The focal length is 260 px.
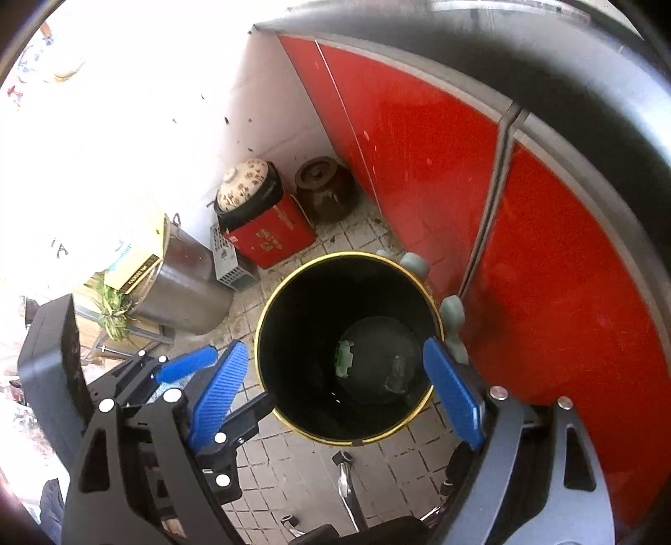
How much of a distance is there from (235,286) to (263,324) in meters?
0.710

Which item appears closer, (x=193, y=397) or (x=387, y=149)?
(x=193, y=397)

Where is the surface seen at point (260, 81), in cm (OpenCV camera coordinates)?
(-24.7, -62.6, 62.6)

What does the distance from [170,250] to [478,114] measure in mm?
887

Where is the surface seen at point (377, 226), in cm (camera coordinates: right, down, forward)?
(14.9, -18.3, 93.5)

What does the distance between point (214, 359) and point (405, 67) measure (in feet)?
1.037

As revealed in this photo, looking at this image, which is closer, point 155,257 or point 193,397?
point 193,397

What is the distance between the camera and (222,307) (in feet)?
3.178

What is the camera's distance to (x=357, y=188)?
1.013 metres

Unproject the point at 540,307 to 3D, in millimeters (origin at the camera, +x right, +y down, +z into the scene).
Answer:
(187, 29, 182)

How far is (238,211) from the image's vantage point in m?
0.765

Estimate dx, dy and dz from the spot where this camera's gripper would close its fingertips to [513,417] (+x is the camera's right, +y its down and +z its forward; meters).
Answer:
(0.053, 0.007, -0.073)

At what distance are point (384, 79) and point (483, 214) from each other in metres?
0.185

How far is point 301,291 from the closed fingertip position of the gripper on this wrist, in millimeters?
254

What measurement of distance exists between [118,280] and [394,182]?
86.7cm

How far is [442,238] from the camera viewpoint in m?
0.374

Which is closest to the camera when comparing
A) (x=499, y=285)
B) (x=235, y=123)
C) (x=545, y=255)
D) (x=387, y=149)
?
(x=545, y=255)

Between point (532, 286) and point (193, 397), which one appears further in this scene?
point (532, 286)

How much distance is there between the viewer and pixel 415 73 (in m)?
0.168

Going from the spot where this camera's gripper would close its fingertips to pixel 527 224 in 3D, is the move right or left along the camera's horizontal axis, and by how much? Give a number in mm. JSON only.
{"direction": "right", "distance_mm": 144}

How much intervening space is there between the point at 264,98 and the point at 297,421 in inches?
35.10

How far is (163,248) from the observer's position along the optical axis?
69.9cm

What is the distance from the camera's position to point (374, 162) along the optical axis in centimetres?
50.6

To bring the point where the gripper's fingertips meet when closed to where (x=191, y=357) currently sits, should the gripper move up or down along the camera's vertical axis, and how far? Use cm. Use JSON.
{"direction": "down", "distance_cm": 3.2}

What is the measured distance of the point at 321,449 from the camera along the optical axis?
2.227 feet

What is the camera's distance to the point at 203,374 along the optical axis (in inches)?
3.23

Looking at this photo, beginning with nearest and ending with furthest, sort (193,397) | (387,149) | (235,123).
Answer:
(193,397) < (387,149) < (235,123)
